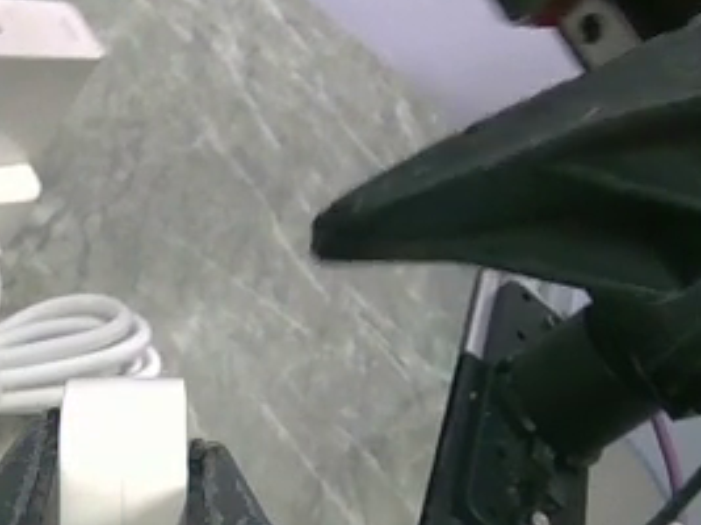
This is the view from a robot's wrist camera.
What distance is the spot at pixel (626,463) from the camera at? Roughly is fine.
59 cm
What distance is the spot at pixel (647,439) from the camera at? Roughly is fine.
63 cm
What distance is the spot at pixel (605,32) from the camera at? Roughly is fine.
22 cm
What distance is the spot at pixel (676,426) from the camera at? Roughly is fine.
66 cm
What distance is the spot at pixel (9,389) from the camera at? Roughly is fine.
31 cm
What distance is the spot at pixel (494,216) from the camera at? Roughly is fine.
17 cm
